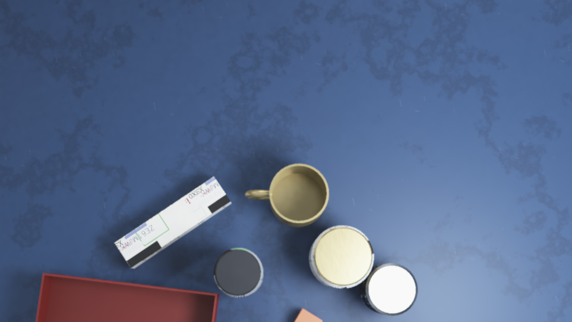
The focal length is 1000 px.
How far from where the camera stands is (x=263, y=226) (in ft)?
5.01

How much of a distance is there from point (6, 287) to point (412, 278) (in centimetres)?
61.2

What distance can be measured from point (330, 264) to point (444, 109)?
32.9cm

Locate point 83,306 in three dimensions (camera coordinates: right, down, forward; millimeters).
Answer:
(-305, 221, 1506)

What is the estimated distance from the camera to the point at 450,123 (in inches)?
60.97

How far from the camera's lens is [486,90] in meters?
1.56

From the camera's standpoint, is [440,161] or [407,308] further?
[440,161]

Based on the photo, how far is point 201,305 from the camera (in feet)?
4.95

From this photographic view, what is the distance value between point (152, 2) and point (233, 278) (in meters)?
0.47

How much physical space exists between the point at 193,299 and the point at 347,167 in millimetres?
311

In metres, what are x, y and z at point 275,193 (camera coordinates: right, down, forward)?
(-0.016, 0.049, 1.529)

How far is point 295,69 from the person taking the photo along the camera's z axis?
155.7 centimetres

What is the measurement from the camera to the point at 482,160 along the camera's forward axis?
154.2 cm

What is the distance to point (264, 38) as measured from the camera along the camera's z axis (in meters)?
1.56

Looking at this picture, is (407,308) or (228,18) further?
(228,18)

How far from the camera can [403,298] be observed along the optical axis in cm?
140.5
